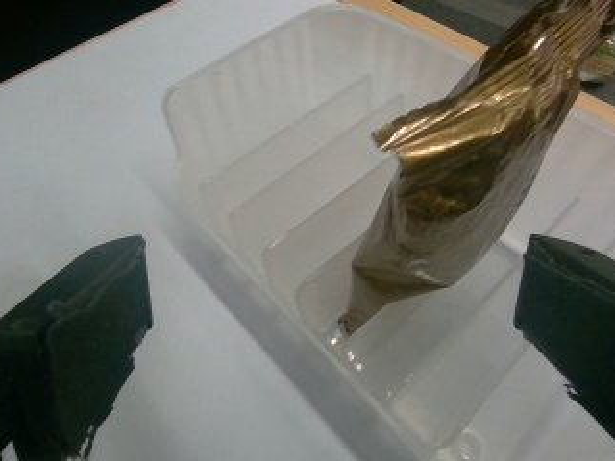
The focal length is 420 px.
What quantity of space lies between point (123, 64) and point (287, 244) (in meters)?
0.285

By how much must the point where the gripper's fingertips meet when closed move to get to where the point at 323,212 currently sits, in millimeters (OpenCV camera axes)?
(2, -15, 87)

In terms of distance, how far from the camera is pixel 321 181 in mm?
227

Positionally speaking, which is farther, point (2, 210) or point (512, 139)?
point (2, 210)

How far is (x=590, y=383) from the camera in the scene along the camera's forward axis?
0.075m

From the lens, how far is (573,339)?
77 millimetres

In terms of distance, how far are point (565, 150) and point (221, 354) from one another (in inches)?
7.74

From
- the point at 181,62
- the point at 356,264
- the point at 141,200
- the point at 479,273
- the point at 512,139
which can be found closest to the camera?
the point at 512,139

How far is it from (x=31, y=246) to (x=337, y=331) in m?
0.206

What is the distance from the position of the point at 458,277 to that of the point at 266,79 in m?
0.162

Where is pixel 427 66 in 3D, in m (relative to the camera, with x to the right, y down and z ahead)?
(0.065, -0.090, 0.228)

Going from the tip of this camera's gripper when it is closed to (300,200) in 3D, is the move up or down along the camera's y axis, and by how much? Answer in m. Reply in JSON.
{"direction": "up", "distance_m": 0.022}

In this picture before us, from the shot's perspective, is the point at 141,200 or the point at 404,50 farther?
the point at 141,200

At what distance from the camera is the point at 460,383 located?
0.212 meters

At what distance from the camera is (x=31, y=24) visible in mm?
401

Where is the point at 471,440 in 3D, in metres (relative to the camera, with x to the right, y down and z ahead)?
(0.077, 0.099, 0.198)

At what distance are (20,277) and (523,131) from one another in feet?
0.938

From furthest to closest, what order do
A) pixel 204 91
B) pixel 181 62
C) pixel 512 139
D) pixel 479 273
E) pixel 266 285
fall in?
pixel 181 62, pixel 479 273, pixel 204 91, pixel 266 285, pixel 512 139

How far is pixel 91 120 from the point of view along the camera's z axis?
333mm

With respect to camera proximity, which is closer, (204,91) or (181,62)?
(204,91)

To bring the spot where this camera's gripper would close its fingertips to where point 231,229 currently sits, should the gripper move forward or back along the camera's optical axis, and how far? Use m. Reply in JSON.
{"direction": "forward", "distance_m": 0.090}

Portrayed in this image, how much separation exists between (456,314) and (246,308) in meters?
0.117

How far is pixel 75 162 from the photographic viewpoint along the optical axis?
0.308 m

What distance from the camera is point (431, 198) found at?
89 millimetres

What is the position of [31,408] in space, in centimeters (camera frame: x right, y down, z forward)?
(-3.9, 2.5, 5.8)

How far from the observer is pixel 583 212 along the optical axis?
0.654ft

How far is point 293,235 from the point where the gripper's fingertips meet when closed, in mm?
82
